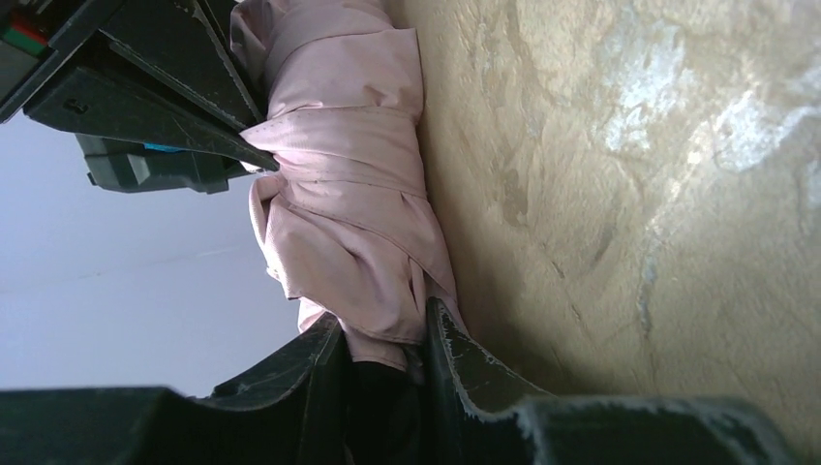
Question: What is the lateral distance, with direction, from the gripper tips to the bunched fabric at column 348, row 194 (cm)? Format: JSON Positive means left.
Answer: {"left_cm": 1.6}

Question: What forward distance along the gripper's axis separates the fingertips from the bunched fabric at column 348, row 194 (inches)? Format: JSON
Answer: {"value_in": 1.0}

